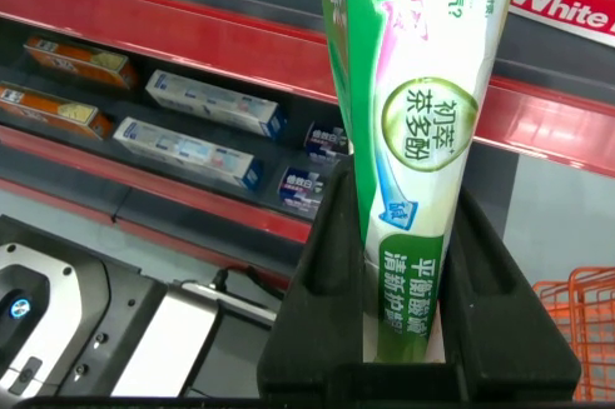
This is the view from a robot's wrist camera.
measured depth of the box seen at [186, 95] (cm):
66.4
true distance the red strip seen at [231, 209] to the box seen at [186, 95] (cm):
19.9
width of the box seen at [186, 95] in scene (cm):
5.5
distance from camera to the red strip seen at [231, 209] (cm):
66.6
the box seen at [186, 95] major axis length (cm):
23.3
